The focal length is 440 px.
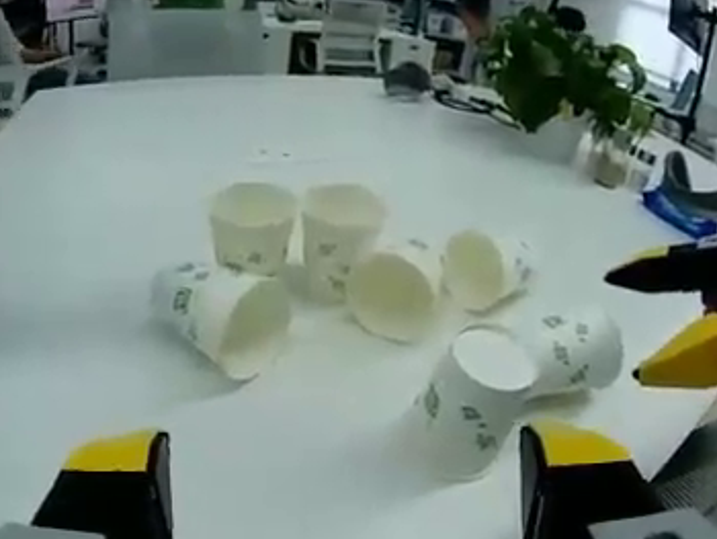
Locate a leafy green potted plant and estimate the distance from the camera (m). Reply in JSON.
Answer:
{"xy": [558, 70], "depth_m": 0.698}

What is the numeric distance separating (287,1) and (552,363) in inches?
154.98

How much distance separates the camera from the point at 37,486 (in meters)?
0.19

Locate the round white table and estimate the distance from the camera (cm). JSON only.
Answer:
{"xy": [46, 255], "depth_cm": 35.5}

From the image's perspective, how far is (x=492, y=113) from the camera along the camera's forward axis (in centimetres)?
108.8

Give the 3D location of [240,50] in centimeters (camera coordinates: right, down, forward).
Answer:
(-32.2, -59.7, 104.7)

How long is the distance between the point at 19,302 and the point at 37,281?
0.03 metres

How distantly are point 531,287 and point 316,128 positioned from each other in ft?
1.65

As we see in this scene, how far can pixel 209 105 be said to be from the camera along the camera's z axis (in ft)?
2.64

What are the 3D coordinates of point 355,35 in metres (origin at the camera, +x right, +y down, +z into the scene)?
(-0.012, -1.649, 2.758)

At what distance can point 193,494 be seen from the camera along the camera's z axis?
21.6cm

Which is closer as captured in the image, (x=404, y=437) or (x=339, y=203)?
(x=404, y=437)

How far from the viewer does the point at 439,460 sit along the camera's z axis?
0.844ft

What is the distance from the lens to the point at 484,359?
0.774ft

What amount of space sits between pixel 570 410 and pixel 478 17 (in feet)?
5.26

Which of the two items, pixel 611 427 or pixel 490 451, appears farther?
pixel 611 427

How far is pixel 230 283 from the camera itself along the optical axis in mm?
277

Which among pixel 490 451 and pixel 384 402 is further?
pixel 384 402

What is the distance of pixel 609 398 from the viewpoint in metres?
0.32
